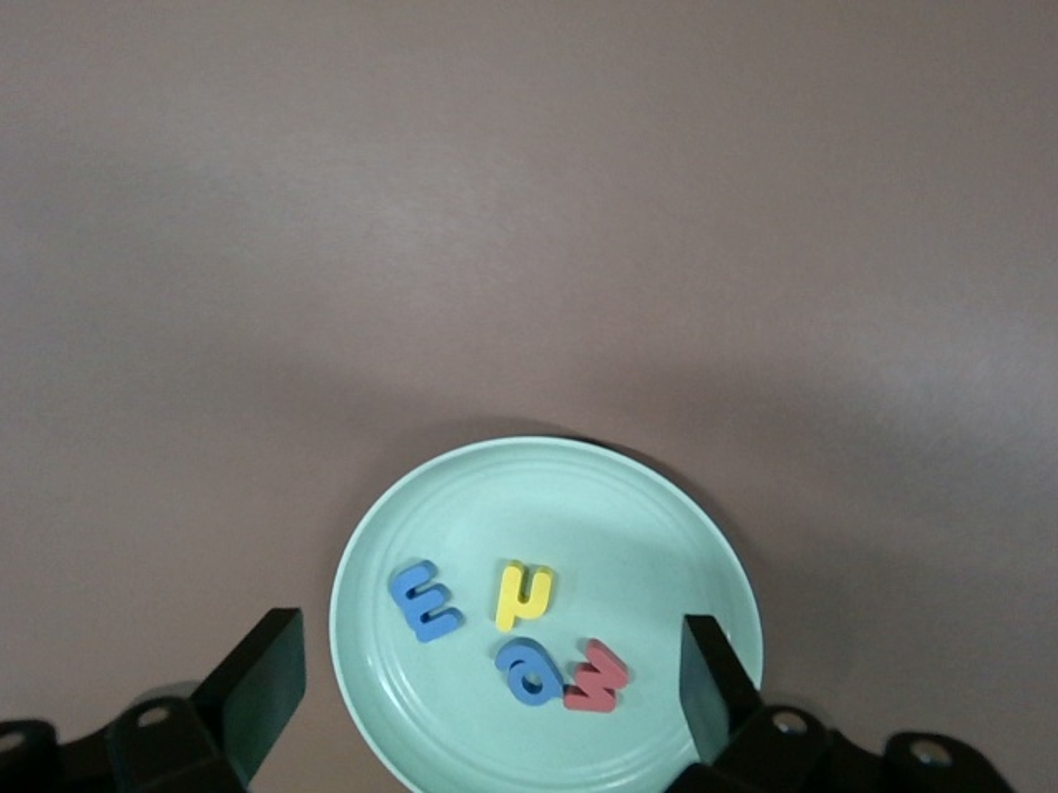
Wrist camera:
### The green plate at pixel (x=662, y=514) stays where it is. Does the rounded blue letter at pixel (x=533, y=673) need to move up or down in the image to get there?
up

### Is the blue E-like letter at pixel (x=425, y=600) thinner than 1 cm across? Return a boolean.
false

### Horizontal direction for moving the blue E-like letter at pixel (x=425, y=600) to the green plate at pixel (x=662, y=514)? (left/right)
right

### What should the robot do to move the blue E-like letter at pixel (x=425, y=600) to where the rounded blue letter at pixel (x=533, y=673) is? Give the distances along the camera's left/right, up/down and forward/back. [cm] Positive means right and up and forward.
5.2, -3.6, 0.1

